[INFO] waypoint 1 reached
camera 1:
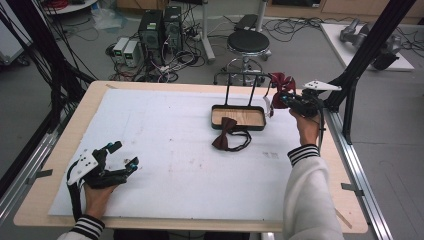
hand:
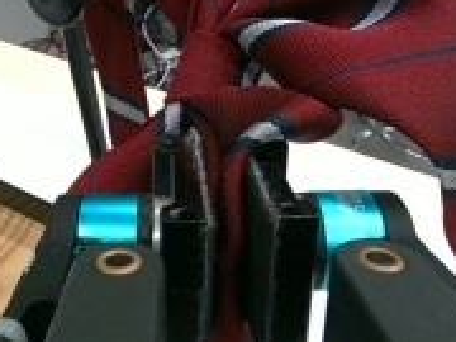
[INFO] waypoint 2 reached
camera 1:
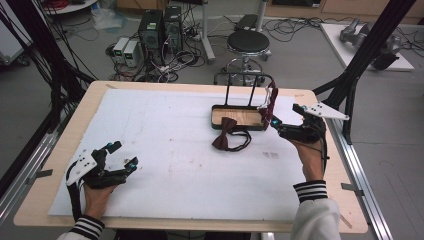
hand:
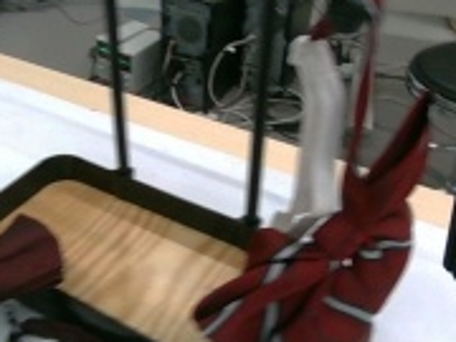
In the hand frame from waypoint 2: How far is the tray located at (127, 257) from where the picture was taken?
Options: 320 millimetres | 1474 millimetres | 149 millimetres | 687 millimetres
320 millimetres
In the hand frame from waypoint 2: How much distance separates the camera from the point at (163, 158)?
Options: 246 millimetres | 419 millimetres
419 millimetres
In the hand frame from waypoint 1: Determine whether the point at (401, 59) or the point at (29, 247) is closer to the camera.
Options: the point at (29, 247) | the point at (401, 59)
the point at (401, 59)
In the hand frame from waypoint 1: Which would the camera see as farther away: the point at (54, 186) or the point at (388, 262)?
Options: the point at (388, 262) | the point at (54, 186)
the point at (54, 186)
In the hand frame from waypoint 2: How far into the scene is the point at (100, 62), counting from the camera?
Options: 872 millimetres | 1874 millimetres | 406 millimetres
1874 millimetres
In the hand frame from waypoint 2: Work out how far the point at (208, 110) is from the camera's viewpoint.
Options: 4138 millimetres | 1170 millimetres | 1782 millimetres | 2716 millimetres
1782 millimetres
